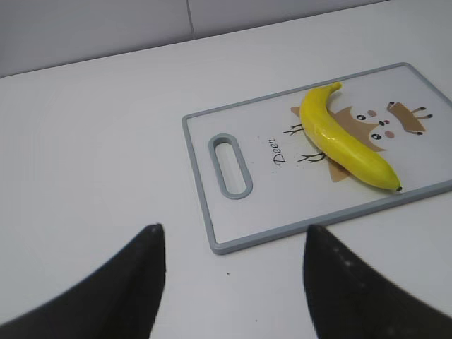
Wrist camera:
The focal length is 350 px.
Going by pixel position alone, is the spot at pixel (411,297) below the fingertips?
Yes.
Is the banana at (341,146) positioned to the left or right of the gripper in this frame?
From what I can see, right.
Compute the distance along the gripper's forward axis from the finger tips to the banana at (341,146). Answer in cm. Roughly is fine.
Around 29 cm to go.
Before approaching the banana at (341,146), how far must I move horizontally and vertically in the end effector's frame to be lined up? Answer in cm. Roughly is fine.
It's 13 cm right and 6 cm down.
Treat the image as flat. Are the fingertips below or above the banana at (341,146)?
In the image, the fingertips are below the banana at (341,146).
